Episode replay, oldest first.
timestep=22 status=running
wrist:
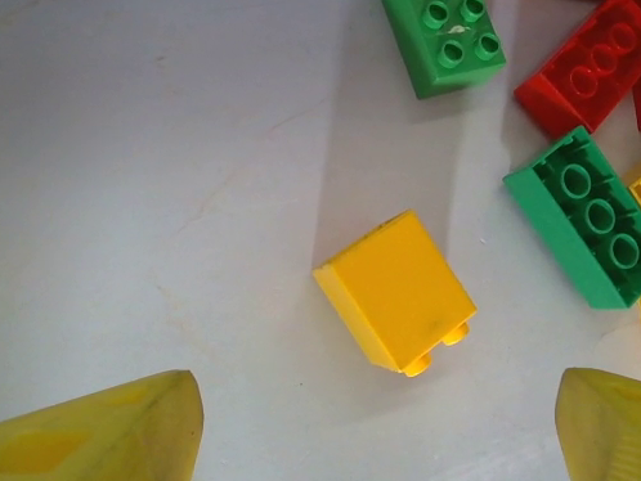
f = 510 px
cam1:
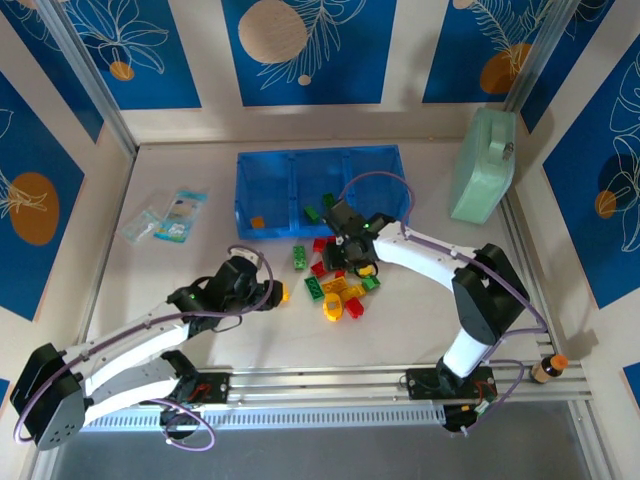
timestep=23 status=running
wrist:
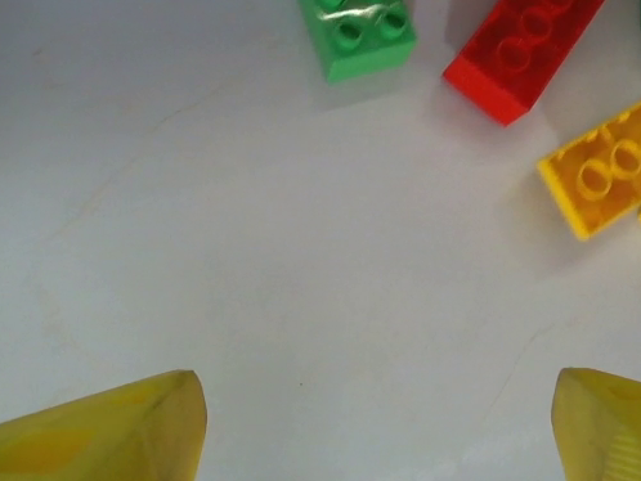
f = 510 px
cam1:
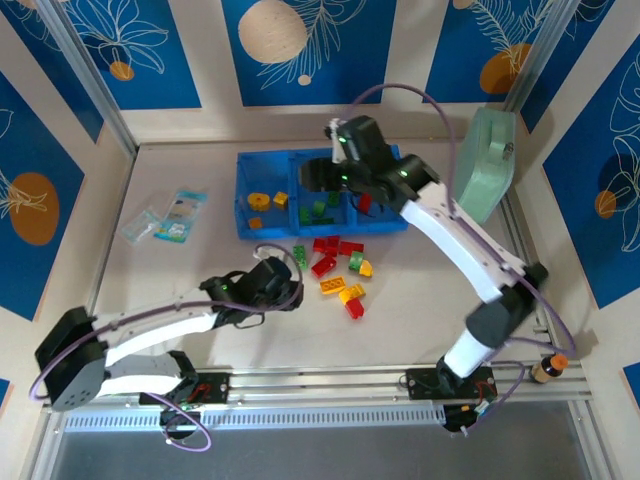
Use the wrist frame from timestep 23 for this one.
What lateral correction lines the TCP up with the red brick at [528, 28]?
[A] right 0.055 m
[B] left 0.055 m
A
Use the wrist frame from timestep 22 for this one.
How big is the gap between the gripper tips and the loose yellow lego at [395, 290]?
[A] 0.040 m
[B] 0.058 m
B
